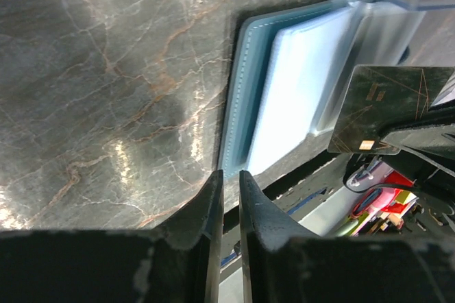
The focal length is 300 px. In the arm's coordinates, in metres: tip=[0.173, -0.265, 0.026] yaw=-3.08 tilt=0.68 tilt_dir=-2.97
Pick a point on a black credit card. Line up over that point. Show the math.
Black credit card: at (392, 108)
Going straight down, the gripper lands at: (204, 149)
Gap right in the picture ≈ 0.120 m
Gap up in the picture ≈ -0.005 m, after correcting for the viewing angle (in raw pixels, the point is above the landing spot)
Picture right, in the arm's axes = (cos(yaw), sin(yaw)) = (cos(-3.08), sin(-3.08)) = (-0.998, -0.062)
Picture up, in the arm's axes = (-sin(yaw), cos(yaw)) = (0.062, -0.998)
Move = gap right × picture right + gap up × picture up = 0.120 × (-0.998, -0.062) + (-0.005) × (0.062, -0.998) = (-0.120, -0.002) m
Target = tip + move = (0.173, -0.265) + (-0.120, -0.002) = (0.053, -0.267) m
Length of the move = √((-0.120)² + (-0.002)²) = 0.120 m
Lined up already (within 0.02 m)? 0.120 ≥ 0.02, so no
